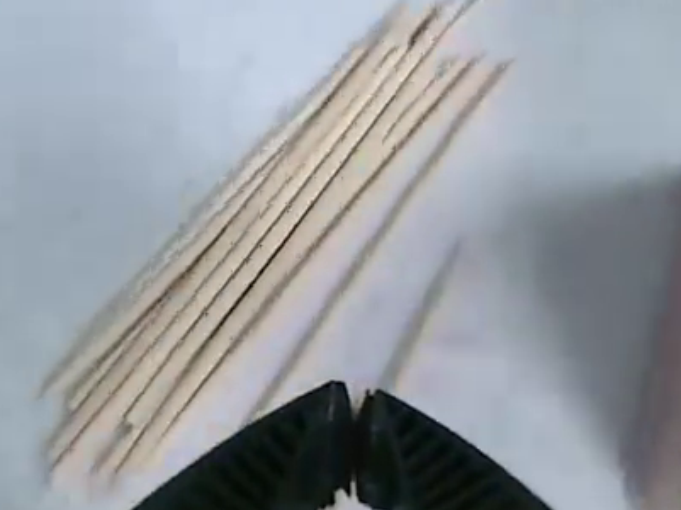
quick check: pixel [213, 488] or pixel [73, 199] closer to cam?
Pixel [213, 488].
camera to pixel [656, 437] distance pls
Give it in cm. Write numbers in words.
Twenty-five centimetres.
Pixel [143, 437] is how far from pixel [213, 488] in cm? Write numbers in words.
Sixteen centimetres.
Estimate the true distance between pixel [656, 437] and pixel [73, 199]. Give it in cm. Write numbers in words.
Twenty-one centimetres.
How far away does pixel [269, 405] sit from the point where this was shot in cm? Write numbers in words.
Twenty-six centimetres.
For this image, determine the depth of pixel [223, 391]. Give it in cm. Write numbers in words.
Twenty-six centimetres.
